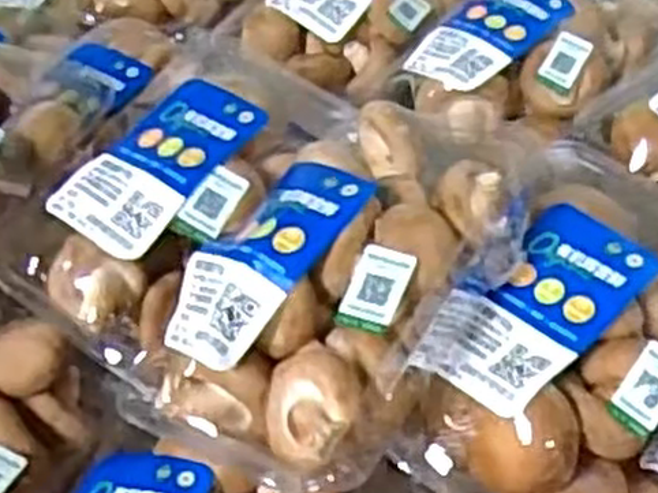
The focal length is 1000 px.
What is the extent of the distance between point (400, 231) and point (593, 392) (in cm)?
10.4

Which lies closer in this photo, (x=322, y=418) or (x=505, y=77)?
(x=322, y=418)

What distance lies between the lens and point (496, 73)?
56.6cm

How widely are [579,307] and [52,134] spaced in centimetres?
29.2

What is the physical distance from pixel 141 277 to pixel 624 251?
0.217 m

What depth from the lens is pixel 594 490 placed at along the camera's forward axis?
39.9 cm

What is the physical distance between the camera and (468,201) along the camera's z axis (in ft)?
1.332

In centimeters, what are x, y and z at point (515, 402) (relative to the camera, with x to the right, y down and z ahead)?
(7.2, 6.0, 38.2)

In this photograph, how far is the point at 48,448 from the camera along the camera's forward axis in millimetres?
489

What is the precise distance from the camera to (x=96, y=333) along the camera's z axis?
0.453 m

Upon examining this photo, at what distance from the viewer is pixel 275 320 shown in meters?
0.380

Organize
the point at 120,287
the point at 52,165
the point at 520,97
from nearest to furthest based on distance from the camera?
the point at 120,287 → the point at 52,165 → the point at 520,97

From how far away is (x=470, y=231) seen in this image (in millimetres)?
404

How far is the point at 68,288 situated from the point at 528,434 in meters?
0.212

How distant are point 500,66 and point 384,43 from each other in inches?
3.85

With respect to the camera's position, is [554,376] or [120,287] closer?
[554,376]

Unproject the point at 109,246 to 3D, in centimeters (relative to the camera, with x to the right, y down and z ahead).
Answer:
(-9.7, 0.0, 45.2)

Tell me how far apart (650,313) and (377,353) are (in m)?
0.131

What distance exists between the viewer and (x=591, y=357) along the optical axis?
1.327 feet

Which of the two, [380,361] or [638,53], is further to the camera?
[638,53]

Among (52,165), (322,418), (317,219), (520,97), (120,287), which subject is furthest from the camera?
(520,97)

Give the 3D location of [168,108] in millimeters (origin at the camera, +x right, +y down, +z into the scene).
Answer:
(-78, -67, 495)

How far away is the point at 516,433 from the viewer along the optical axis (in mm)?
388
